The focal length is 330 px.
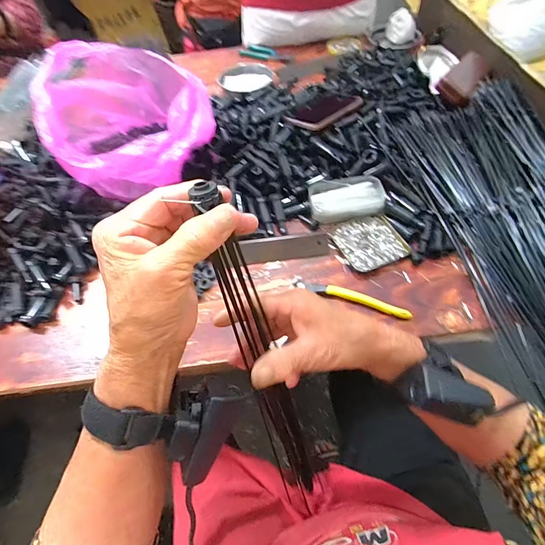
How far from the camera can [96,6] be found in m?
1.901

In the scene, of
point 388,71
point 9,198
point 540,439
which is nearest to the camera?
point 540,439

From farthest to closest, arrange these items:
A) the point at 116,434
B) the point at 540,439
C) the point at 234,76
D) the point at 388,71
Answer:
1. the point at 234,76
2. the point at 388,71
3. the point at 540,439
4. the point at 116,434

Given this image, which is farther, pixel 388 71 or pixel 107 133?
pixel 388 71

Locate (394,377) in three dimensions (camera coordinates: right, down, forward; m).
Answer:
(0.110, 0.095, 0.300)

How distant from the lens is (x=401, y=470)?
48.9cm

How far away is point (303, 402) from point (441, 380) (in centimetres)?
88.4

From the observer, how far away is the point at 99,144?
24.90 inches

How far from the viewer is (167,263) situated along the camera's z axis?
194 millimetres

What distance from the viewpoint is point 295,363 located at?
0.863 feet

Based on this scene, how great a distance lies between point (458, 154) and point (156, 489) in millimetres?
608

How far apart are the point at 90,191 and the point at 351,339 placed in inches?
19.15

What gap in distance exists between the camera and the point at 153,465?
23.5 centimetres

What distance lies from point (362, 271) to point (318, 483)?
0.347m

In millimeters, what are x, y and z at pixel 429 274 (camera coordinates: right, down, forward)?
(233, 2, 491)

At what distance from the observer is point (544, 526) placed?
263 mm

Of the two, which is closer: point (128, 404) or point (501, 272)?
point (128, 404)

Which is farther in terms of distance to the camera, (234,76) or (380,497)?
(234,76)

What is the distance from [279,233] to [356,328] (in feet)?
1.000

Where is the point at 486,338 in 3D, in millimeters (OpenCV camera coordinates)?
(281, 86, 436)

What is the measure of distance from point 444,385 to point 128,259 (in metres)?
0.245

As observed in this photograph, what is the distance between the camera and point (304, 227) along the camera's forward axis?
0.558 meters

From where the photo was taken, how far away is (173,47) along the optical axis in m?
2.089
